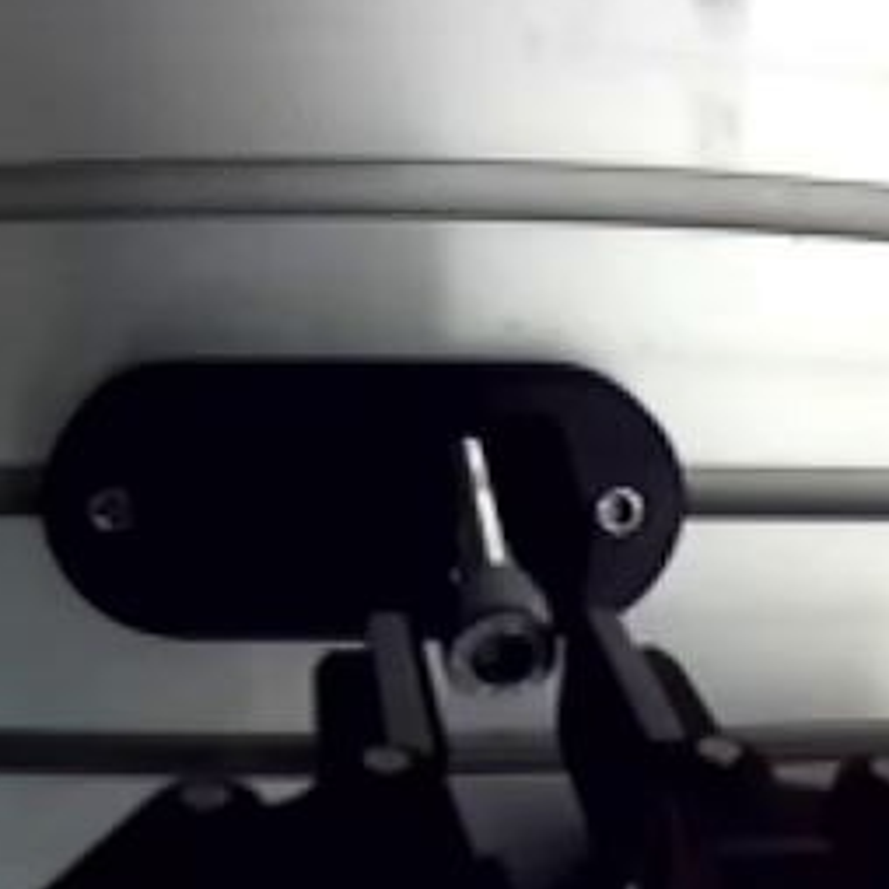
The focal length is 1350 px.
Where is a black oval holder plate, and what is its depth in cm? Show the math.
Location: (246, 495)
Endpoints: (43, 500), (680, 500)
Size in pixels = 680 − 43 = 637 px
Real size ≈ 10.3 cm
Depth = focal length × real size ÷ size in pixels = 1350 × 10.3 ÷ 637 = 21.8 cm
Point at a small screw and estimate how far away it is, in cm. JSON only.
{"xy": [621, 505], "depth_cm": 21.5}
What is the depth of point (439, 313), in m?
0.21
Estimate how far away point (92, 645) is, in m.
0.23
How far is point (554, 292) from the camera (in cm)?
21.1
